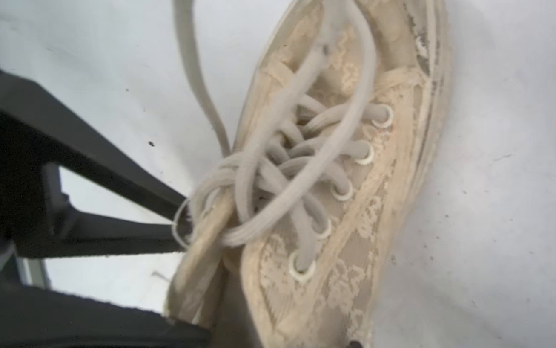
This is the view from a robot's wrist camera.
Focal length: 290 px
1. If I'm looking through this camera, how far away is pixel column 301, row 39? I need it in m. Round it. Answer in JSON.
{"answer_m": 0.14}
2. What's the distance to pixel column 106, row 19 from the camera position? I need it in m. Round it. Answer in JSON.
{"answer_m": 0.29}
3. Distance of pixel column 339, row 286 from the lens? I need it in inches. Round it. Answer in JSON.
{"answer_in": 3}
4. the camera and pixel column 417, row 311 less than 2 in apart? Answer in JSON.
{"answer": false}
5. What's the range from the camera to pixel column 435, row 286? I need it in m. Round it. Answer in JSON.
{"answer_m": 0.13}
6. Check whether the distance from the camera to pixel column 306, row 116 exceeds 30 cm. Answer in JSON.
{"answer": false}
